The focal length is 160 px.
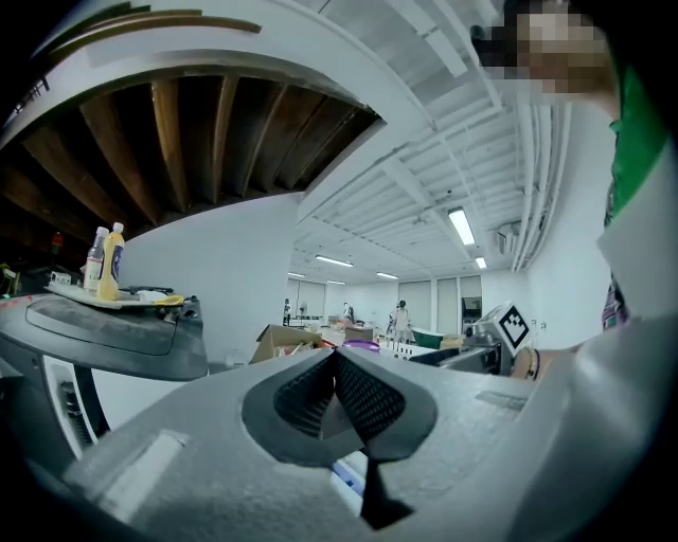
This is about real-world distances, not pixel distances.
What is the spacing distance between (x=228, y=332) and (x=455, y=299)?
5.492 metres

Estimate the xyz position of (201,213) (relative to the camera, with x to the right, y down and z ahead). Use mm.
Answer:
(-1224, -498, 1147)

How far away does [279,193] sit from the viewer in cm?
164.8

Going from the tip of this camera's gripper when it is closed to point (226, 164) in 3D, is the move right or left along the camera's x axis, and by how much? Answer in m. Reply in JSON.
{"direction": "left", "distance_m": 0.850}

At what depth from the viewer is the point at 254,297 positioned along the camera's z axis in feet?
4.738

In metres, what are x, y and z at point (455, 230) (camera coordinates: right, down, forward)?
(2.054, -0.669, 2.399)

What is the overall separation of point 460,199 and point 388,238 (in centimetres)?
166.3

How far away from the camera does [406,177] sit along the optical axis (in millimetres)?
1434

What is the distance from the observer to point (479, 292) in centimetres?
385.1

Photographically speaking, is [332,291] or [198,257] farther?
[332,291]

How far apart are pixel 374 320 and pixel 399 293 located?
1.216 m

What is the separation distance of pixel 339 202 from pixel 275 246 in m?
1.179

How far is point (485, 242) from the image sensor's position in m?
2.570

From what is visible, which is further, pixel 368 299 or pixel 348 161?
pixel 368 299

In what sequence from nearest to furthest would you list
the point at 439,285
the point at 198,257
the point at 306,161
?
the point at 198,257
the point at 306,161
the point at 439,285

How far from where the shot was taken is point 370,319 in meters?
4.783

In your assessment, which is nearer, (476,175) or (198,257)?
(198,257)

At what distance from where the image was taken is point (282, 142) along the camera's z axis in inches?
37.52

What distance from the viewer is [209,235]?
1193 millimetres

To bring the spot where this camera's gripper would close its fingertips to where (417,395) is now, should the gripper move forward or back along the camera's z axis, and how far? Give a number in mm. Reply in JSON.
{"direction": "back", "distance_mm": 64}

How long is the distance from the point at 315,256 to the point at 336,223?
4.430 ft

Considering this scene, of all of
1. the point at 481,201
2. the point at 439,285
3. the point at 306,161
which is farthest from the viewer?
the point at 439,285

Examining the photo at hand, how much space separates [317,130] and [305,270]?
3704mm

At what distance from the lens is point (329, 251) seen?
399.6 cm

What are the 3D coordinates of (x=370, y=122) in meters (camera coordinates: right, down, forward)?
(0.264, -1.188, 1.016)

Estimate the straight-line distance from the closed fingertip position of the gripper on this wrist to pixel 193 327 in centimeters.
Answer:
51.9

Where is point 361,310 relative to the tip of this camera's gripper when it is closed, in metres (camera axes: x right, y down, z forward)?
(0.759, 1.298, 4.846)
